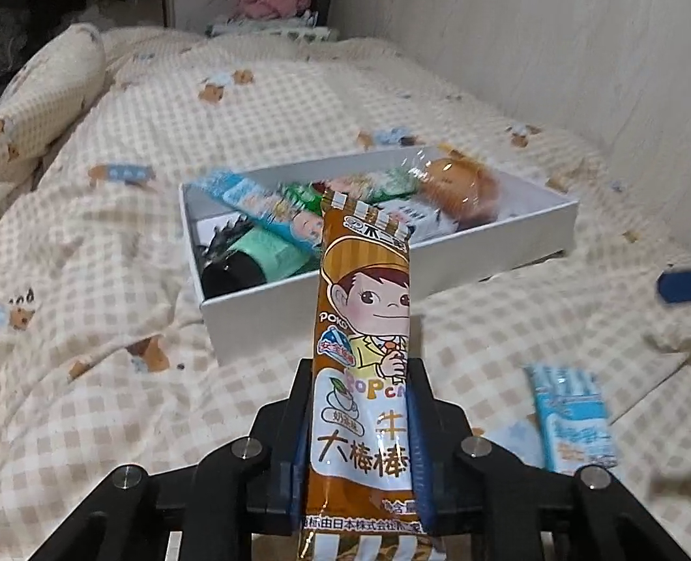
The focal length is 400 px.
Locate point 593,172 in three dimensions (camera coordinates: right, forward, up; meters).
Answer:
(0.436, 0.590, 0.189)

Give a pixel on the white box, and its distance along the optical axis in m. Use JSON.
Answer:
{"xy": [478, 253], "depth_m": 0.230}

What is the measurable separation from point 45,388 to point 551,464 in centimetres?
24.8

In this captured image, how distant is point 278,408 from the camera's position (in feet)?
0.315

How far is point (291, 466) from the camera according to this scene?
0.077 meters

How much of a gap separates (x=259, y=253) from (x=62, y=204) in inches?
9.23

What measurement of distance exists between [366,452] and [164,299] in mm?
195

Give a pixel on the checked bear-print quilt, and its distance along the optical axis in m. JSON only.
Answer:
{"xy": [76, 315], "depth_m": 0.204}

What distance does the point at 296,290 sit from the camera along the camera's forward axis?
187 mm

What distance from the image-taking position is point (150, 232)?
0.316 m

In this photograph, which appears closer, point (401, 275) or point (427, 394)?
point (427, 394)

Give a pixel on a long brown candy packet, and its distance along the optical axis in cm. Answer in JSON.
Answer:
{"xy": [366, 322], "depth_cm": 11.9}

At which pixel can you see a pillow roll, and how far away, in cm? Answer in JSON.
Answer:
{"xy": [44, 107], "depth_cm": 42.5}

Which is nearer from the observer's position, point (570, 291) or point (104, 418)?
point (104, 418)

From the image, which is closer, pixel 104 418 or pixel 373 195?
pixel 104 418

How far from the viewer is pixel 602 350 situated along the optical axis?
179 mm

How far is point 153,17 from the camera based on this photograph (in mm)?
1823

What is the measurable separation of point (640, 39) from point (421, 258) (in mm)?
691

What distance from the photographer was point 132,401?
15.5 centimetres

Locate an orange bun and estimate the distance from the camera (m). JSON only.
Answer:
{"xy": [464, 185], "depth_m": 0.275}

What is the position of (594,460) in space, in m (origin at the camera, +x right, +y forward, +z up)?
(0.096, 0.122, -0.071)

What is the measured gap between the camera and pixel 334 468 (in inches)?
3.24
